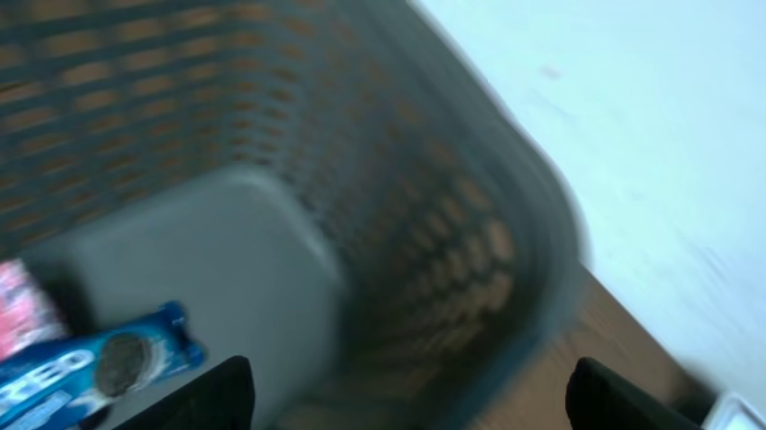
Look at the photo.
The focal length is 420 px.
If you were moving the blue Oreo pack instead, would you move it left or right, as the camera sees it, to put it dead centre? Right.
Would the blue Oreo pack have to move rightward in the picture to reach its centre? Yes.
If the hand sits mid-frame, which side of it, left or right, has less room to spare because of the basket @ (267,168)? Left.
If I poke the basket @ (267,168) on its right side, will it slide toward the centre of the photo? No.
